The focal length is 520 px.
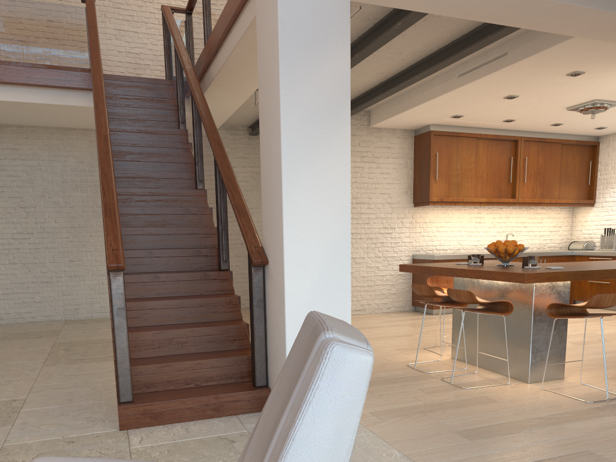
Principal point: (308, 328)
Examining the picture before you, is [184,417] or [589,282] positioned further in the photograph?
[589,282]

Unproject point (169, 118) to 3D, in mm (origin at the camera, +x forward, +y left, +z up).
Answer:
(6154, 1620, 2464)

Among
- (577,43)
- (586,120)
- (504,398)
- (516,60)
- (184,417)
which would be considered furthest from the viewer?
(586,120)

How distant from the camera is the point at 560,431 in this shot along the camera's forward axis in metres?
3.17

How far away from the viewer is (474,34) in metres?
4.84

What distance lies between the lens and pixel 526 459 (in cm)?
278

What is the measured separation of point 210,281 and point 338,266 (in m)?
1.47

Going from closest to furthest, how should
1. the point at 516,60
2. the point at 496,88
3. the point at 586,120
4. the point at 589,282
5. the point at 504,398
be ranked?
the point at 504,398, the point at 516,60, the point at 496,88, the point at 586,120, the point at 589,282

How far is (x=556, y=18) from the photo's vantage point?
3.86 metres

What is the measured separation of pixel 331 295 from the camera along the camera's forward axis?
3.30 m

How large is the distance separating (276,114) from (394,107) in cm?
461

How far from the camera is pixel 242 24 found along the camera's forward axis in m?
4.37

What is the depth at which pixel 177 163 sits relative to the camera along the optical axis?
18.2 feet

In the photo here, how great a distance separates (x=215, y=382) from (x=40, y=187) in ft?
18.9

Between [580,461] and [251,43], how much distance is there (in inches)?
163

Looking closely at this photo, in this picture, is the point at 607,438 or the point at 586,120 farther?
the point at 586,120

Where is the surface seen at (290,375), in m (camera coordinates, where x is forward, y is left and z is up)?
(1.17, 0.04, -0.10)

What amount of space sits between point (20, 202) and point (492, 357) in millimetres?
6929

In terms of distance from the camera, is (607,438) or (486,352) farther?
(486,352)

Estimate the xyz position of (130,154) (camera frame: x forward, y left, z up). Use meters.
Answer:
(5.60, 1.89, 1.86)

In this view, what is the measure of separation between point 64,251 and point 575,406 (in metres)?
7.28

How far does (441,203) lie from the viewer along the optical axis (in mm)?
7938

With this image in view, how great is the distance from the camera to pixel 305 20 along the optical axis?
299 cm
